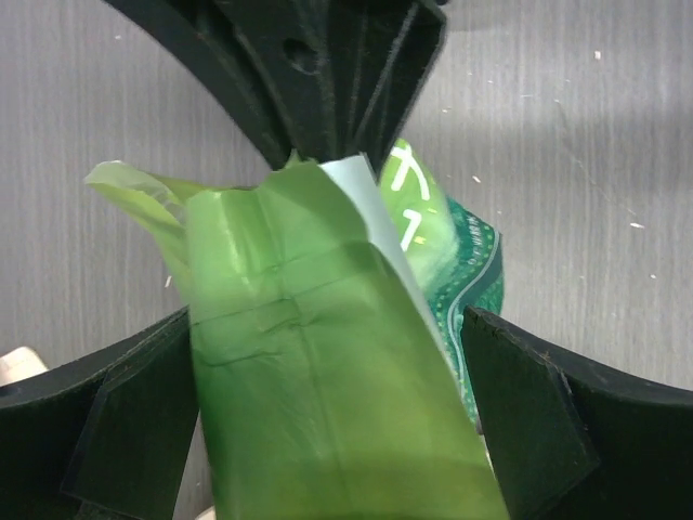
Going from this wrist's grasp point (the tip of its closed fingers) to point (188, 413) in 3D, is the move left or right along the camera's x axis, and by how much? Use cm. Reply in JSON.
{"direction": "left", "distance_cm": 4.3}

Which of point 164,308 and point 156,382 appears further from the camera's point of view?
point 164,308

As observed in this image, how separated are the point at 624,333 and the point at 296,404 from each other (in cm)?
30.9

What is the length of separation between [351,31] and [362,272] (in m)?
0.07

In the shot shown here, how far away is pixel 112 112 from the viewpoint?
357 mm

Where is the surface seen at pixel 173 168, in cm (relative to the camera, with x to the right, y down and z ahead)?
(-14.5, -7.8, 35.2)

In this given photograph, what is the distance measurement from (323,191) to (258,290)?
29 millimetres

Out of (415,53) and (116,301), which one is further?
(116,301)

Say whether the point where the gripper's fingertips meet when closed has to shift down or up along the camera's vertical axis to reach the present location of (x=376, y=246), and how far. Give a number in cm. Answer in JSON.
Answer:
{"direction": "up", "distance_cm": 2.2}

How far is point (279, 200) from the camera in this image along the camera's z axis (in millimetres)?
108

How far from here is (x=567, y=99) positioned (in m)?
0.32

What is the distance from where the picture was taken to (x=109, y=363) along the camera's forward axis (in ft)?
0.29

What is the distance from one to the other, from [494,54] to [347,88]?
0.26 m

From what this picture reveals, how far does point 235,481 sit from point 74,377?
4.6cm

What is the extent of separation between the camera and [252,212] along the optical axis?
0.11m

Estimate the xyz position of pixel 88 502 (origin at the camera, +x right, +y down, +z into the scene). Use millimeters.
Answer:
(-47, 44, 77)

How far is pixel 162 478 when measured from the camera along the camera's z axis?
0.11 meters

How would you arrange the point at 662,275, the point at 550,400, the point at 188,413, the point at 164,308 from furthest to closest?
1. the point at 164,308
2. the point at 662,275
3. the point at 188,413
4. the point at 550,400

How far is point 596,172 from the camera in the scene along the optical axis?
0.31m

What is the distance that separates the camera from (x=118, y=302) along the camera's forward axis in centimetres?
36.2

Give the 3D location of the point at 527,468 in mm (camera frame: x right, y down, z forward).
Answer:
(42, 48, 97)

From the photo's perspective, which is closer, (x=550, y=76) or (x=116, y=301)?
(x=550, y=76)

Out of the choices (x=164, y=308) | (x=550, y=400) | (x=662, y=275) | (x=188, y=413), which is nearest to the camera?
(x=550, y=400)

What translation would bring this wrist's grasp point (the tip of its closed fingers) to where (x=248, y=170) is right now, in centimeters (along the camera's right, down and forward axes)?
(-7.7, -9.3, 19.5)

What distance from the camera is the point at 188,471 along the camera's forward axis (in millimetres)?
360

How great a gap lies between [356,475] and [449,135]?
0.920 ft

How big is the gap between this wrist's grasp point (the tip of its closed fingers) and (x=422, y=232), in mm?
56
